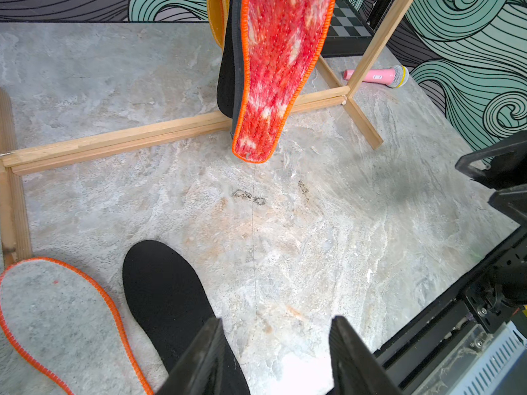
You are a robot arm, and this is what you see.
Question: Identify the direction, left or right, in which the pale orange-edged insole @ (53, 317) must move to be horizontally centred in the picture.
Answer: right

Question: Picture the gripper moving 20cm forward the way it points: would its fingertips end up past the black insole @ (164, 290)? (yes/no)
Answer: yes

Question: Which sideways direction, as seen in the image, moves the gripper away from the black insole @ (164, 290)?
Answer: right

